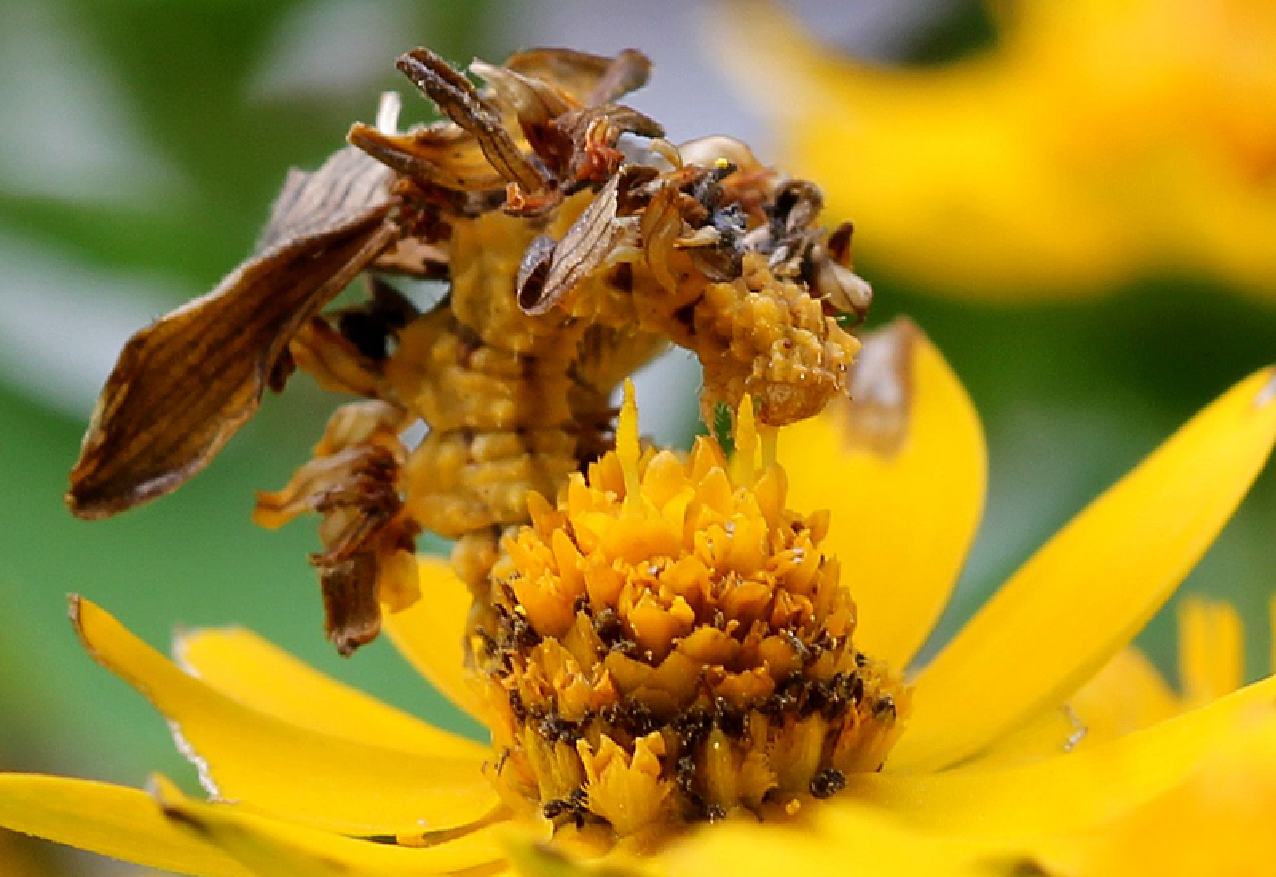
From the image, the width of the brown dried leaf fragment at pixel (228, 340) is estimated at 0.3 cm.
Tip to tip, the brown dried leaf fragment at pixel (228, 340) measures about 1.2 cm.
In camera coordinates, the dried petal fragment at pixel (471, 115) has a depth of 6.9 cm.
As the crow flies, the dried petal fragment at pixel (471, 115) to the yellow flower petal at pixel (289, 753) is 1.8 cm.
